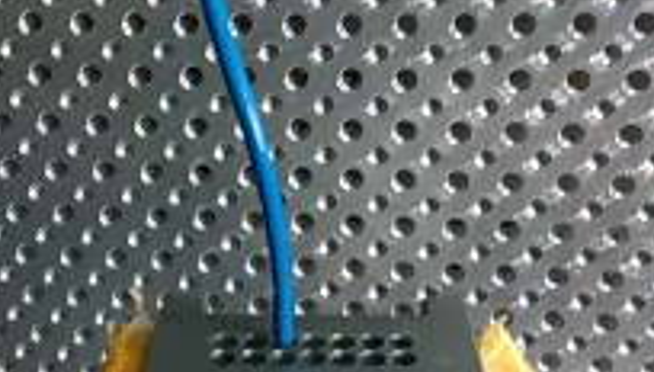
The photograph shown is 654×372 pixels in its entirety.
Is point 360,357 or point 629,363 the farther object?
point 629,363

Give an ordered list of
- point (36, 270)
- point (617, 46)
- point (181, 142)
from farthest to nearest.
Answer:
1. point (36, 270)
2. point (181, 142)
3. point (617, 46)

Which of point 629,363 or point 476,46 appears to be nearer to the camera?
point 476,46

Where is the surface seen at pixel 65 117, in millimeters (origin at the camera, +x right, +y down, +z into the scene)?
(-102, -27, 376)

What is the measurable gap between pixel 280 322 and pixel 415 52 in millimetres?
240

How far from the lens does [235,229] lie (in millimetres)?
389

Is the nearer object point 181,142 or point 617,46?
point 617,46

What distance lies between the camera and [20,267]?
0.410 metres

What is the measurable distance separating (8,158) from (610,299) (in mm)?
247

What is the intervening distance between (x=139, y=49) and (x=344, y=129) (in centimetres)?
8.2

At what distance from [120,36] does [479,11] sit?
0.431ft

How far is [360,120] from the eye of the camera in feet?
1.187

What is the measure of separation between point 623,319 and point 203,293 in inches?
6.72

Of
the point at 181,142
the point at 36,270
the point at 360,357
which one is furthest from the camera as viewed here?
the point at 36,270

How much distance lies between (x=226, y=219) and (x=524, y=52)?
0.133 m

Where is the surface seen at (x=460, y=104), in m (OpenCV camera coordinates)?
(0.048, -0.030, 0.354)

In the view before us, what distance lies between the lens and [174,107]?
37.1cm

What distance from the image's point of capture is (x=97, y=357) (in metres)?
0.426

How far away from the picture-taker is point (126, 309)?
1.352 feet

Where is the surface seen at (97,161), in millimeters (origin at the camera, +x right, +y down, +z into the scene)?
(-91, -10, 383)

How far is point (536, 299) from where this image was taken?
0.388 metres

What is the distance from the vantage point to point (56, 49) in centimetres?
36.6

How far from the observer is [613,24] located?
1.101 ft
